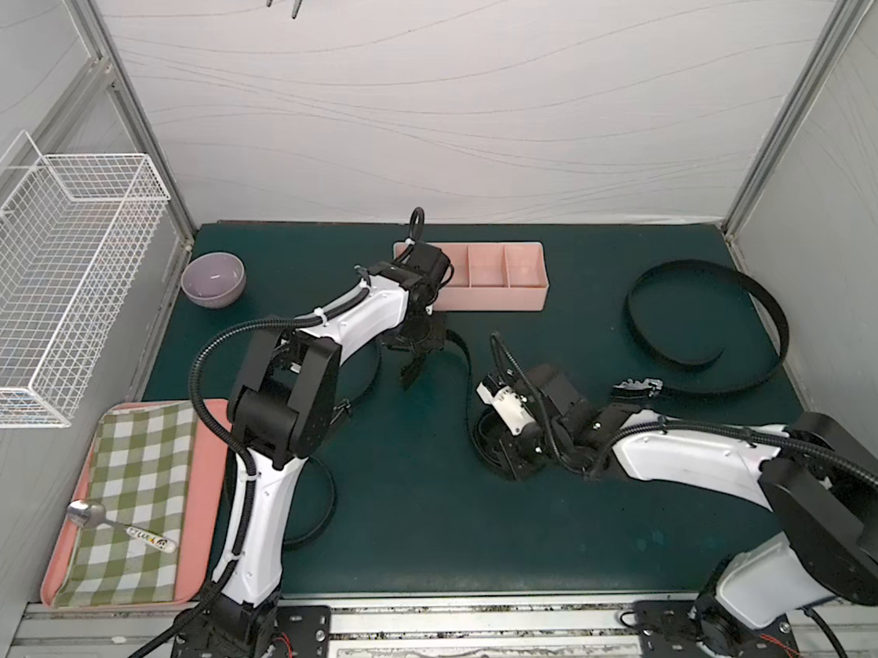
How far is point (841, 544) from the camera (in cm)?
44.3
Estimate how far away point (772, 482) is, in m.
0.47
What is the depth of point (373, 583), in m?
0.80
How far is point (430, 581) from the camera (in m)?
0.80
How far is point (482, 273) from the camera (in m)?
1.16
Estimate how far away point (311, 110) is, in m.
1.05
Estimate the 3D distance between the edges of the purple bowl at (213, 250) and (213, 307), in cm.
11.4
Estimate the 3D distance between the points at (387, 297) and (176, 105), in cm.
61.2
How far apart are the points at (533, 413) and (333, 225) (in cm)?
69.0
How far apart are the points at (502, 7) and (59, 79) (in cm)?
68.3
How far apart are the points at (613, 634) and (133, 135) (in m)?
1.11
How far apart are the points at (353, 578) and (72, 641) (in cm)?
37.3
